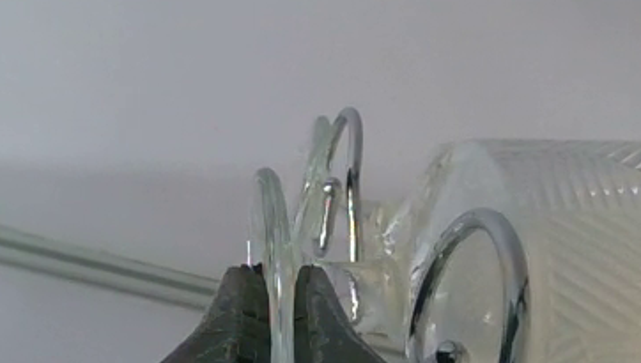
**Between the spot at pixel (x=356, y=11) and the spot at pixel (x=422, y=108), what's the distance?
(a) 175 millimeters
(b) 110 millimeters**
b

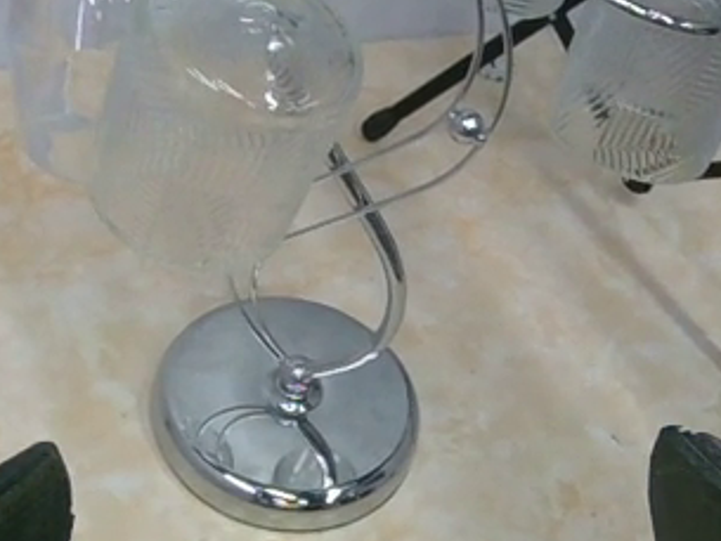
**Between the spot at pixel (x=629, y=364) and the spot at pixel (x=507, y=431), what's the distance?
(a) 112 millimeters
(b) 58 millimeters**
a

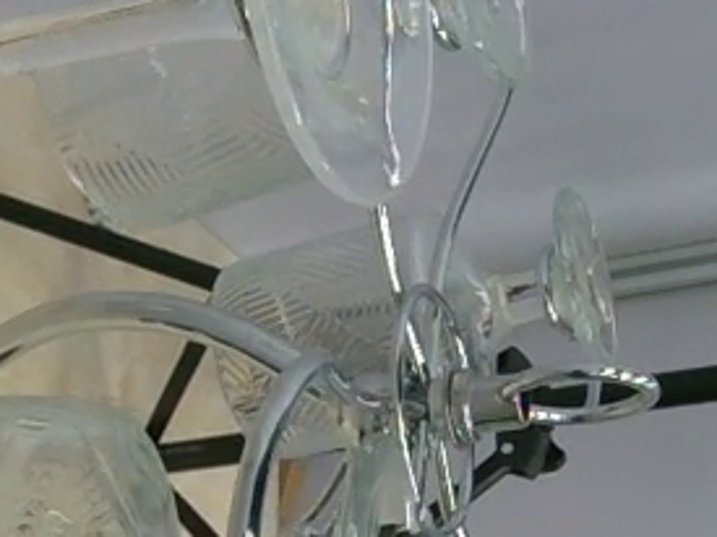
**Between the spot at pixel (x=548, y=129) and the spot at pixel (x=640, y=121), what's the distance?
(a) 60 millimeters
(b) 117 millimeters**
a

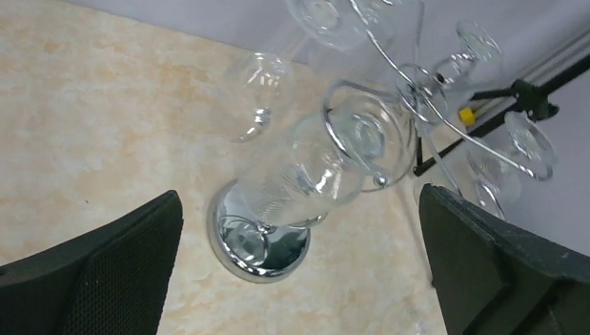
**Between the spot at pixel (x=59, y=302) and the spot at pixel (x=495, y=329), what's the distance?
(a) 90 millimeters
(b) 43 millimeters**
a

